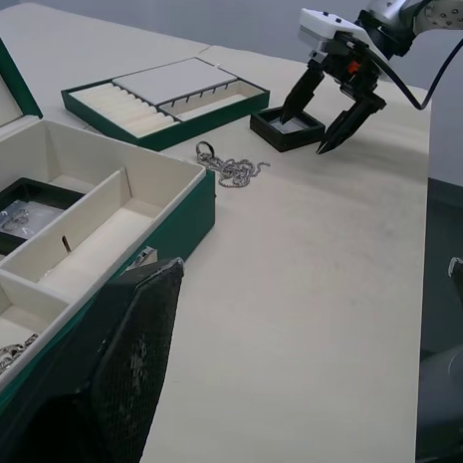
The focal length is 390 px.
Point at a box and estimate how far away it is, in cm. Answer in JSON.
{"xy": [156, 108], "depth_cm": 46.2}
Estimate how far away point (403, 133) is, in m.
0.513
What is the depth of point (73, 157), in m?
0.347
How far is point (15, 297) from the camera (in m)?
0.245
